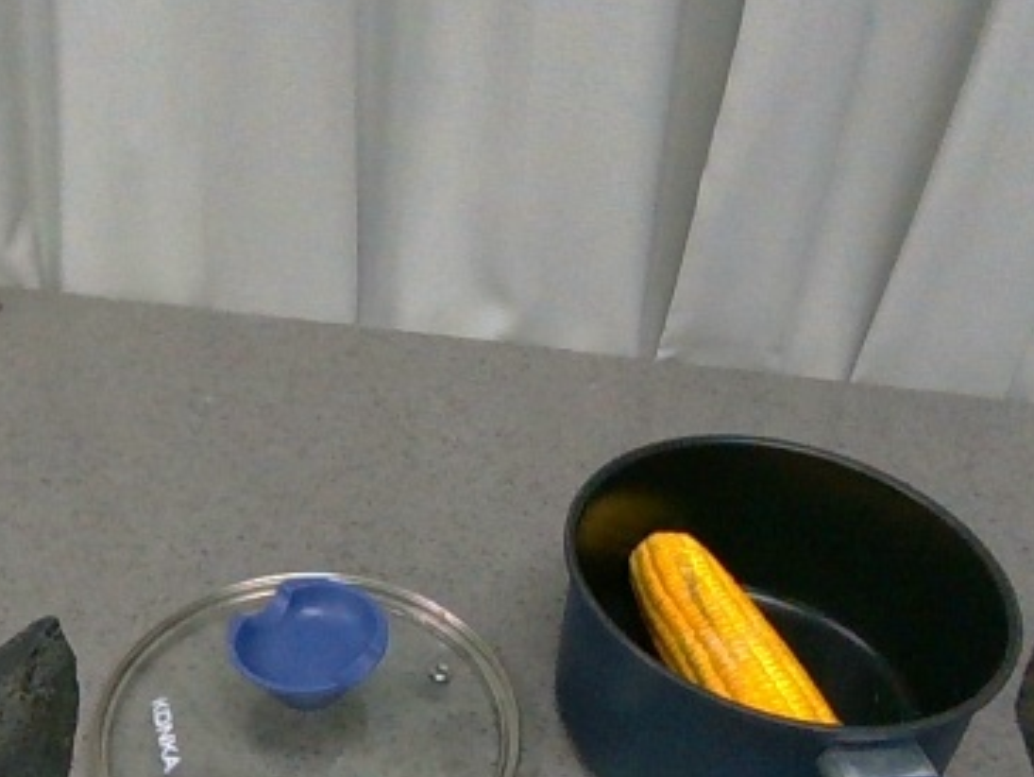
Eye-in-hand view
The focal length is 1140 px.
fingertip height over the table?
11.0 inches.
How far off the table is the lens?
13.8 inches.
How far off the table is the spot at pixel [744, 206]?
4.5 inches.
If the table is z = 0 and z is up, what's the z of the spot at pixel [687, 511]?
2.1 inches.
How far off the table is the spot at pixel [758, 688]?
2.5 inches.
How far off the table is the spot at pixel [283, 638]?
1.8 inches.
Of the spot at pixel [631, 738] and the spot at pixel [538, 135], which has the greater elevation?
The spot at pixel [538, 135].
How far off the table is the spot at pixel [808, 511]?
2.4 inches.
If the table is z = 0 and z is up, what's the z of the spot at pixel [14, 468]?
0.0 inches.
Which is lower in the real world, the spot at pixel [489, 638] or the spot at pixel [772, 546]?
The spot at pixel [489, 638].
